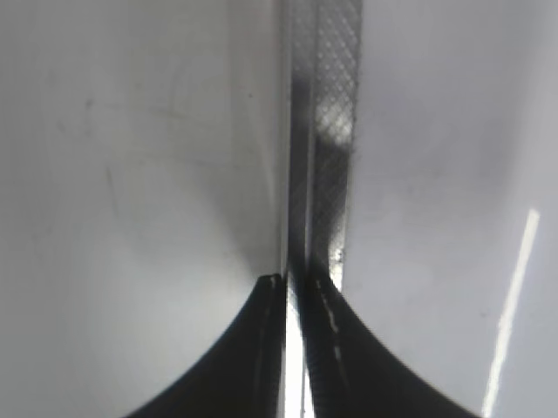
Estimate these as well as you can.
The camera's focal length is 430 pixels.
1. Along the viewing direction, how far away is point x=386, y=57?
(1) 0.04m
(2) 0.09m
(3) 0.20m
2
2. distance point x=91, y=66 and point x=385, y=235
(1) 0.17m
(2) 0.08m
2
3. What is the distance between point x=218, y=108 and point x=507, y=245, measured point to point?
(1) 0.27m
(2) 0.08m
(3) 0.15m
(4) 0.50m
2
4. How far from the camera would you say point x=391, y=172 is?
(1) 0.10m
(2) 0.38m
(3) 0.20m
(4) 0.73m
1
5. Point x=507, y=245 — depth?
(1) 0.22m
(2) 0.05m
(3) 0.11m
3
6. What depth would a depth sensor at the camera report for point x=218, y=108?
(1) 0.10m
(2) 0.05m
1
